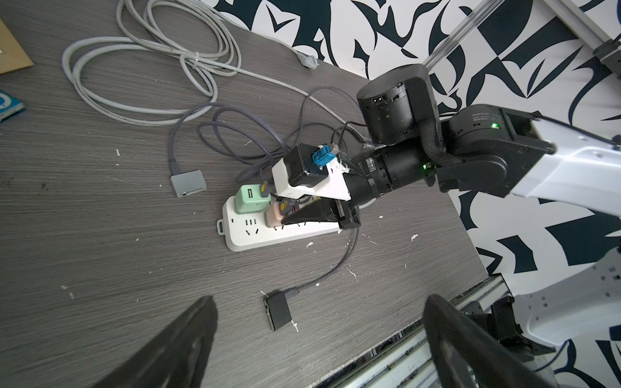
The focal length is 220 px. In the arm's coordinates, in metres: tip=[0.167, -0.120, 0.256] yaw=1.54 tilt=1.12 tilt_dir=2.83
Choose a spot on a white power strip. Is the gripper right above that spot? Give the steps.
White power strip: pixel (244, 229)
Spot straight below the gripper: (219, 328)
Error right in the image: about 0.003 m
Error up in the image: about 0.114 m
Image right, in the arm's axes = (cos(yaw), sin(yaw)) = (cos(1.54), sin(1.54)) = (0.031, 1.000)
Image up, in the arm's axes = (-sin(yaw), cos(yaw)) = (-1.000, 0.031)
Move = error right * image right + error up * image up = 0.003 * (0.031, 1.000) + 0.114 * (-1.000, 0.031) = (-0.114, 0.007) m
Target = tip + move = (0.167, -0.120) + (-0.114, 0.007) = (0.053, -0.113) m
Distance to move = sqrt((-0.114)^2 + 0.007^2) = 0.114 m
Lined up (within 0.02 m)? 0.114 >= 0.02, so no
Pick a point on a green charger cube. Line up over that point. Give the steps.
Green charger cube: pixel (251, 202)
Spot straight below the gripper: (219, 328)
Error right in the image: about -0.001 m
Error up in the image: about 0.136 m
Image right, in the arm's axes = (cos(yaw), sin(yaw)) = (cos(1.54), sin(1.54)) = (0.031, 1.000)
Image up, in the arm's axes = (-sin(yaw), cos(yaw)) = (-1.000, 0.031)
Move = error right * image right + error up * image up = -0.001 * (0.031, 1.000) + 0.136 * (-1.000, 0.031) = (-0.136, 0.003) m
Target = tip + move = (0.167, -0.120) + (-0.136, 0.003) = (0.031, -0.117) m
Distance to move = sqrt((-0.136)^2 + 0.003^2) = 0.136 m
Lined up to begin with (within 0.02 m)? 0.136 >= 0.02, so no
